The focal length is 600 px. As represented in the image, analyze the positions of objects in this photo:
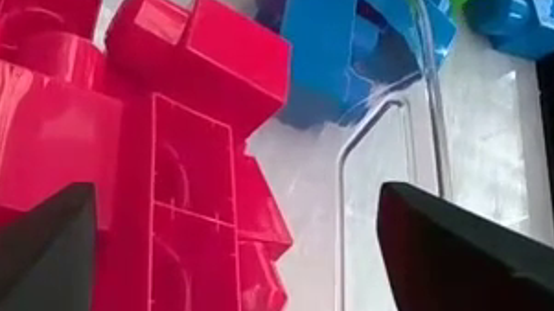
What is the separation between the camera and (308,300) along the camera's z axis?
0.860ft

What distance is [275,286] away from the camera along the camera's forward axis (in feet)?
0.586

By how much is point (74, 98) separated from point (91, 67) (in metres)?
0.014

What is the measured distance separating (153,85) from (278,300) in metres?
0.076

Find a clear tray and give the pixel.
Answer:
[396,116]

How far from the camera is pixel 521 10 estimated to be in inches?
14.89

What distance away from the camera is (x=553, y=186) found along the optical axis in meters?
0.382

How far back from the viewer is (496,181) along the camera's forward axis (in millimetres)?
358

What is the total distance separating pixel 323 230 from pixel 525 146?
0.170 meters

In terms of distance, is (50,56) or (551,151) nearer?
(50,56)

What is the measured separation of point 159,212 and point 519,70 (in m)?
0.330

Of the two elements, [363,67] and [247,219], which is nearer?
[247,219]

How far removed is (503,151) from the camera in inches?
14.62

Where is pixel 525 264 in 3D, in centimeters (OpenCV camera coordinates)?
(3.0, 1.3, 8.0)

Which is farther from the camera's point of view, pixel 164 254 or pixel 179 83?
pixel 179 83

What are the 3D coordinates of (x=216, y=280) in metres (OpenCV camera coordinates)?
(-0.016, 0.032, 0.155)

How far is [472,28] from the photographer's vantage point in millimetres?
402

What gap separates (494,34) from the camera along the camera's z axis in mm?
392
